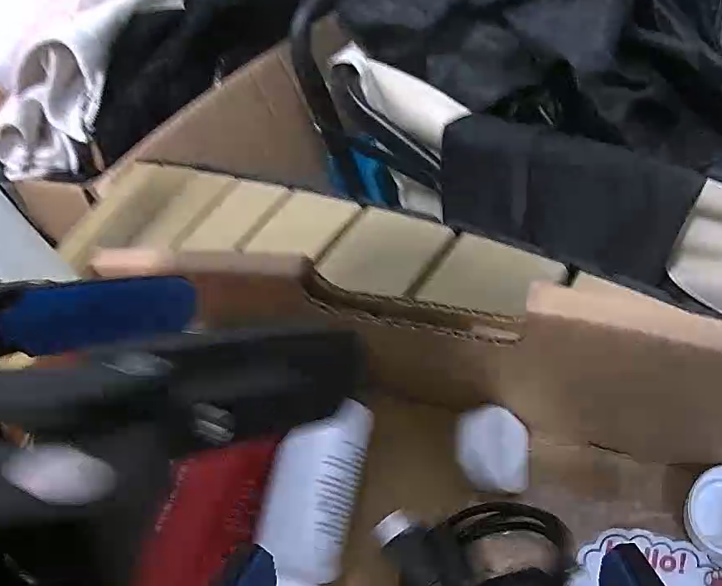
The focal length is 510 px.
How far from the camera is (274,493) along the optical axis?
0.499ft

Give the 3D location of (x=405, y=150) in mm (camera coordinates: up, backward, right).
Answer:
(106, -366, 30)

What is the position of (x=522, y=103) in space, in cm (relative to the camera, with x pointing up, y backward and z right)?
(12.7, -30.4, 9.8)

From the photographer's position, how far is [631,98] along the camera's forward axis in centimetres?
23.4

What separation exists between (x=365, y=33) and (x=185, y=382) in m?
0.345

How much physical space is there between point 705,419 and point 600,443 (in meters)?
0.041

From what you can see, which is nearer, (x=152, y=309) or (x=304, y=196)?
(x=152, y=309)

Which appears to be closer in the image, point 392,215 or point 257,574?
point 257,574

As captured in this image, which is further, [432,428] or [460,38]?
[460,38]

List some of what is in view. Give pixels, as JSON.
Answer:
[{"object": "Hello sticker", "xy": [670, 573]}, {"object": "coiled black cable", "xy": [489, 573]}]

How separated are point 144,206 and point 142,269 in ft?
0.699

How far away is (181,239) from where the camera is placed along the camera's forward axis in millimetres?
322

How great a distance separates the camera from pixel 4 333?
10.8 cm

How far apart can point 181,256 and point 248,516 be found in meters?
0.095

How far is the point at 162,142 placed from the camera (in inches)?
17.60

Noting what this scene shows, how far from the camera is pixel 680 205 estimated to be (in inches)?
8.05

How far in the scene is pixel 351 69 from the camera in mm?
378

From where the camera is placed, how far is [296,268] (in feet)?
0.504
